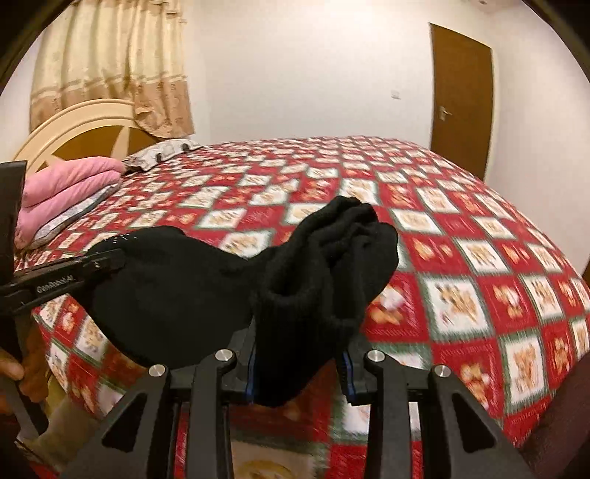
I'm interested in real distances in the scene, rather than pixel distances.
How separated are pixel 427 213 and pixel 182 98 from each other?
6.737 ft

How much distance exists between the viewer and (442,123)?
5.851 feet

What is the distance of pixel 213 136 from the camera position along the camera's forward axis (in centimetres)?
213.1

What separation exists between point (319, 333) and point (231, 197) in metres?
0.486

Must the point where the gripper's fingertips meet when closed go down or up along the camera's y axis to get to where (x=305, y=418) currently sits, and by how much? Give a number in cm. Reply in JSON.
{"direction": "down", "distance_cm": 9.0}

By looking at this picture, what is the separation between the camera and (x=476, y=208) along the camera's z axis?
0.403 meters

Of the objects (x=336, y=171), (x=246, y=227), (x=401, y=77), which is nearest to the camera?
(x=246, y=227)

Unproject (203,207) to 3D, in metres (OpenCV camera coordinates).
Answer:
(-0.204, -0.099, 0.458)

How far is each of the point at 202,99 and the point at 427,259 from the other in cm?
249.2

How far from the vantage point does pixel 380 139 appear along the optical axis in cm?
126.9

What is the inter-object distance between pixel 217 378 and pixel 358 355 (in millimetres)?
52

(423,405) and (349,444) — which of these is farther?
(349,444)

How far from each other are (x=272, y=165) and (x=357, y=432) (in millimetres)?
760

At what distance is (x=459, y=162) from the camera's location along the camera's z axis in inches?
77.96

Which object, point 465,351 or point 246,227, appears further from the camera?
point 246,227

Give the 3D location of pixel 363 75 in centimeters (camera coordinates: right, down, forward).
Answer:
(65.9, -176.7, 166.6)

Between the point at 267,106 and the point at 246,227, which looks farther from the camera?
the point at 267,106

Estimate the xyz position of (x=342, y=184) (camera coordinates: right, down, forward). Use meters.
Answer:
(0.104, -0.160, 0.506)

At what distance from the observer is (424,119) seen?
5.980 feet

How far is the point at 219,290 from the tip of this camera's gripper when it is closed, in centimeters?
7.8

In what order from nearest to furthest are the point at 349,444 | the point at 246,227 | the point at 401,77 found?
the point at 349,444 < the point at 246,227 < the point at 401,77

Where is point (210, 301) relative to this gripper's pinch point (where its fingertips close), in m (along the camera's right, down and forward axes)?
(-0.069, 0.001, 0.036)

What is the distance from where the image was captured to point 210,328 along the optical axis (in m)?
0.151

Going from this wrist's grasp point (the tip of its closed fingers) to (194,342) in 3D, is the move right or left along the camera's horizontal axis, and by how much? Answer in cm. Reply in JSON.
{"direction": "left", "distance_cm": 7.5}

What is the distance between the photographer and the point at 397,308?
0.705ft

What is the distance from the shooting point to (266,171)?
678mm

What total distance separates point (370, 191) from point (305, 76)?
2.044 m
